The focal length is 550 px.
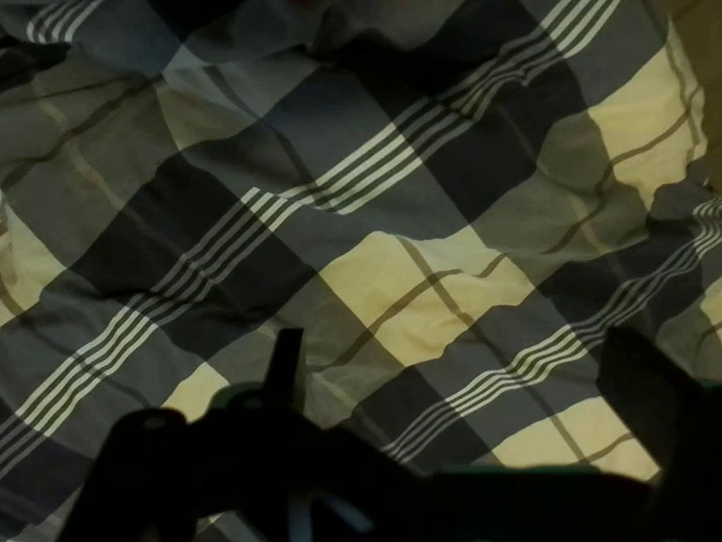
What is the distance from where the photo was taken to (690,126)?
482 millimetres

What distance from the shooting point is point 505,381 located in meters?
0.54

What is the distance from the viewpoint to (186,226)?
42.7cm

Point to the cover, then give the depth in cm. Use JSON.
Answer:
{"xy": [424, 293], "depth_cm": 48.9}

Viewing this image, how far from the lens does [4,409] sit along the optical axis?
0.49 m

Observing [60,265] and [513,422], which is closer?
[60,265]

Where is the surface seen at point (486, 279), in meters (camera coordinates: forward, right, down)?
(0.481, 0.109, 0.008)

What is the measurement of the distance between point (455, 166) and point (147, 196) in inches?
9.10

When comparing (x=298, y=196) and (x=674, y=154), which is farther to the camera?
(x=674, y=154)

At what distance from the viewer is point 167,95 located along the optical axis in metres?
0.40

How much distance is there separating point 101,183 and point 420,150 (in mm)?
241

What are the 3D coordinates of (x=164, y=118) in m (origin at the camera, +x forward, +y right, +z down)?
(0.403, -0.144, -0.112)

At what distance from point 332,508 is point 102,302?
41.7 centimetres

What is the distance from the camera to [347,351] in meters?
0.50

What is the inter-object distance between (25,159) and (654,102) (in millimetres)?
497

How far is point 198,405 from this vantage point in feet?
1.64

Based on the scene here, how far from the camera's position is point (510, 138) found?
0.40 meters

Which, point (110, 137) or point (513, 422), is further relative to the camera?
point (513, 422)
